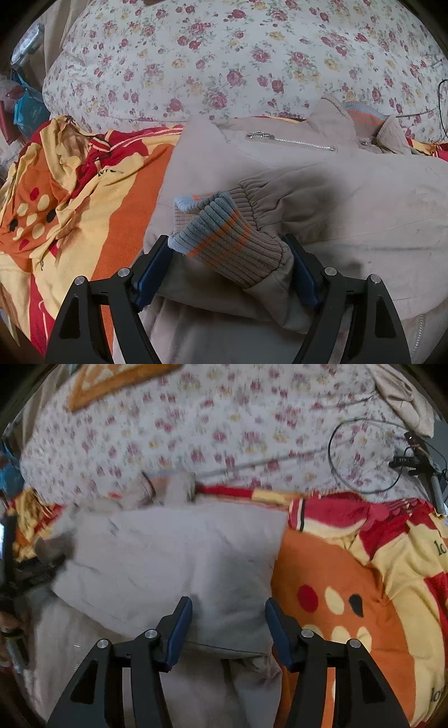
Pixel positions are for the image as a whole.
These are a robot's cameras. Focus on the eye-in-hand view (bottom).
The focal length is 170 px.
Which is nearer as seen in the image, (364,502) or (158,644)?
(158,644)

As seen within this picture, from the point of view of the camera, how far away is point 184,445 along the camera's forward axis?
290 millimetres

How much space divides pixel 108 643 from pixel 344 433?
0.486 meters

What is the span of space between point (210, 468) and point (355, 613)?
1.115ft

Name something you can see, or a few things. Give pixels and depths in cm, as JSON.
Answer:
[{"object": "jacket", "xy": [174, 554], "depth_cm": 15.6}, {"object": "blanket", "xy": [364, 588], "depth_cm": 18.2}]

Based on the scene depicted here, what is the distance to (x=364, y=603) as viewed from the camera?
16.6 centimetres

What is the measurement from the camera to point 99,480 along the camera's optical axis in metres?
0.318

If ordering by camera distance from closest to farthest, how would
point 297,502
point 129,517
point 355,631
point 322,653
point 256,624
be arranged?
point 322,653
point 256,624
point 355,631
point 129,517
point 297,502

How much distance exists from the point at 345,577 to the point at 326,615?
2.91 inches

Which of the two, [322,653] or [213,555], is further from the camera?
[213,555]

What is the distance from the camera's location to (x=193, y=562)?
5.80 inches

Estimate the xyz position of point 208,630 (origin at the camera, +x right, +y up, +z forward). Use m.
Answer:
(-0.013, -0.052, 0.109)

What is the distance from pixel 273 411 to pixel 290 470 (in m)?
0.145

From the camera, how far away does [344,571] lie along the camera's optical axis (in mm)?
202

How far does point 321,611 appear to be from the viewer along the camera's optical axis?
162 mm

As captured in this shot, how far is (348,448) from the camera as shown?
25.6 cm

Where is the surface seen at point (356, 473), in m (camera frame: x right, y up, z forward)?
(0.299, 0.186, 0.281)

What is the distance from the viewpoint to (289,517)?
27.1cm
